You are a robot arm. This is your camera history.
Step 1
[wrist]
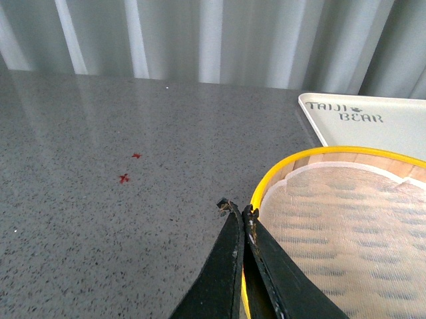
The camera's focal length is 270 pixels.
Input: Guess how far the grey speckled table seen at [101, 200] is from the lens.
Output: About 28 cm.
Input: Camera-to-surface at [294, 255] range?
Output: About 20 cm.
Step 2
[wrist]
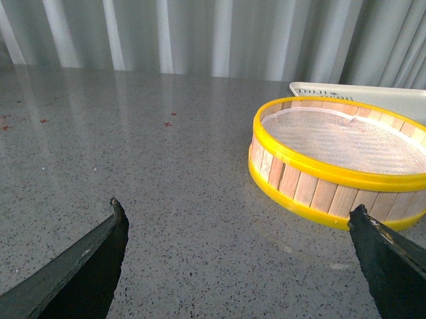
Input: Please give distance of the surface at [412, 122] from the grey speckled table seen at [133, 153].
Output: About 37 cm.
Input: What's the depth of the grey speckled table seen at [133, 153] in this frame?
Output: About 37 cm.
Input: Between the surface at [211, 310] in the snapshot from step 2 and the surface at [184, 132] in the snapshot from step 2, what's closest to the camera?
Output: The surface at [211, 310] in the snapshot from step 2.
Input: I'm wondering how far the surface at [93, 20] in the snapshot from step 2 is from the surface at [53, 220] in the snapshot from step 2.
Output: About 65 cm.
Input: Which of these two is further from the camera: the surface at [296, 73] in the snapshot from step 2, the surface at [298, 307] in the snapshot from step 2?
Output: The surface at [296, 73] in the snapshot from step 2.
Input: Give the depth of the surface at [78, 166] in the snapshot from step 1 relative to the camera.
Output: About 33 cm.
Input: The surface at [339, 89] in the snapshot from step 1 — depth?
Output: About 57 cm.
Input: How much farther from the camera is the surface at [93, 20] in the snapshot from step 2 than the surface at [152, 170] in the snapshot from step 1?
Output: 38 cm.
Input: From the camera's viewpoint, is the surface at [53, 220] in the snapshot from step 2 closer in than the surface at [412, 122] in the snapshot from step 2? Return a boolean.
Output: True
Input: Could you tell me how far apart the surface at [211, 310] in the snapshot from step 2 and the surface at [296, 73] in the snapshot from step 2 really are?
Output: About 70 cm.
